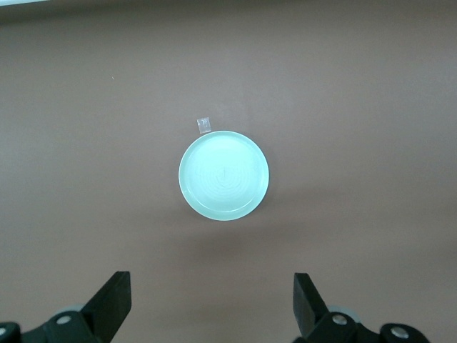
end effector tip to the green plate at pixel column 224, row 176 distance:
419 mm
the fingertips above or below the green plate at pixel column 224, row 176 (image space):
below
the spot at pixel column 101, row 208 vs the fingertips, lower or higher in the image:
higher
